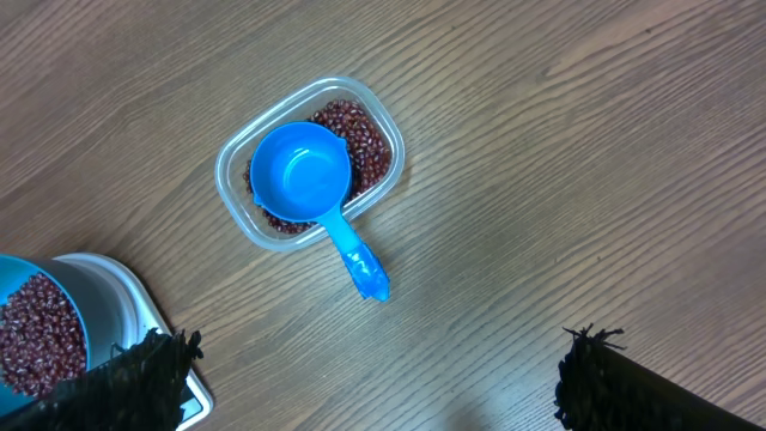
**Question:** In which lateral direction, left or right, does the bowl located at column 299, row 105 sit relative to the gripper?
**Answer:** left

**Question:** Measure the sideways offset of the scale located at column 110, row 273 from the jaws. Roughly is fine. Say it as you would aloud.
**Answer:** twenty-eight centimetres left

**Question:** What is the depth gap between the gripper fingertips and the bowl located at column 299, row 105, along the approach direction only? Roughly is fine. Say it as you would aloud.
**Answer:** twenty-nine centimetres

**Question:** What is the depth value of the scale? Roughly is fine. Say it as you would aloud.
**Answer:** thirty-nine centimetres

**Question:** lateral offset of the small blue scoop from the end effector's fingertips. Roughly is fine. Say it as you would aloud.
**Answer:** eight centimetres left

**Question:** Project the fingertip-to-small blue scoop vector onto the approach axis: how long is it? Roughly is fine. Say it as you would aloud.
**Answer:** twenty-nine centimetres

